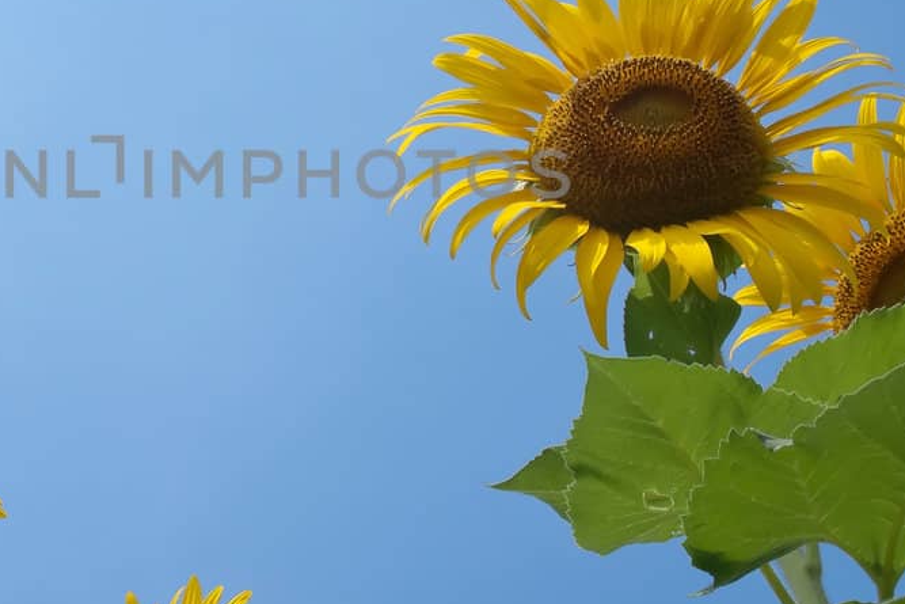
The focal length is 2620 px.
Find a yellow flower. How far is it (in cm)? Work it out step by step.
Location: (646, 129)
Endpoints: (399, 194), (871, 86)
Span in the image = sqrt((871 - 399)^2 + (194 - 86)^2) = 484 px
True span: about 25.4 cm
Depth = focal length * true span / span in the image = 2620 * 25.4 / 484 = 137.5 cm
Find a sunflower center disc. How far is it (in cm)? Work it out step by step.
Location: (653, 145)
Endpoints: (531, 144), (769, 145)
Span in the image = sqrt((769 - 531)^2 + (145 - 144)^2) = 238 px
True span: about 12.3 cm
Depth = focal length * true span / span in the image = 2620 * 12.3 / 238 = 135.4 cm
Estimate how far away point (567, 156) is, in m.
1.351
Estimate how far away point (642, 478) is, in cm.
83.2
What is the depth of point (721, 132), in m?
1.363
